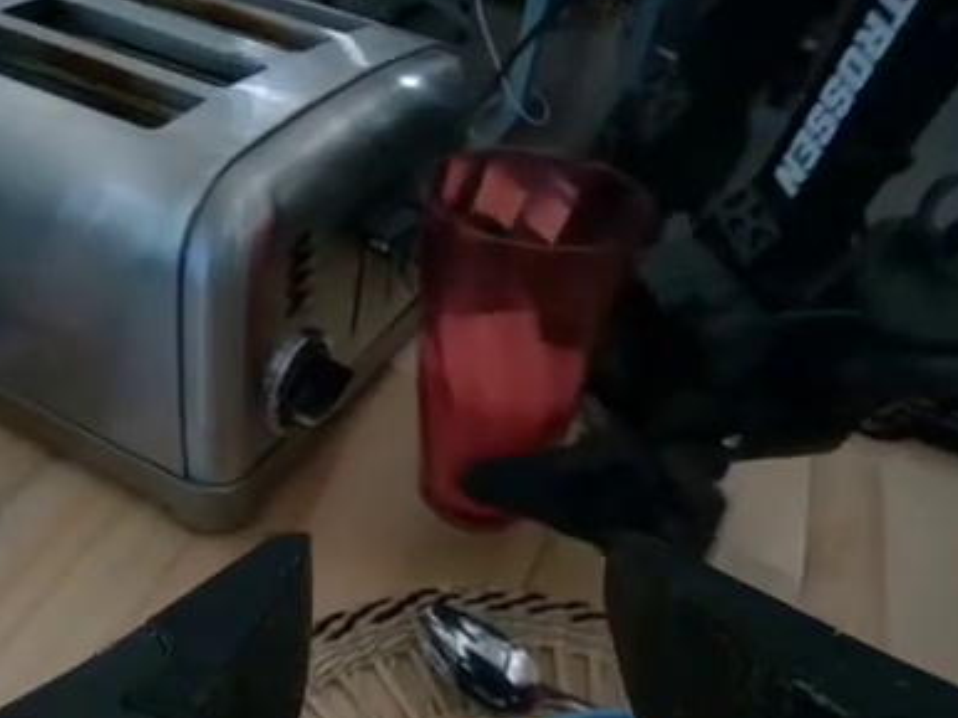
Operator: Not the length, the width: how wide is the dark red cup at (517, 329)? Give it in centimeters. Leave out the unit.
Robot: 7.2
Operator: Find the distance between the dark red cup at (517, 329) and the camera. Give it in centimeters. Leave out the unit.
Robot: 31.6
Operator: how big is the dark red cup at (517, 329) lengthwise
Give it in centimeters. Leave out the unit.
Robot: 16.4
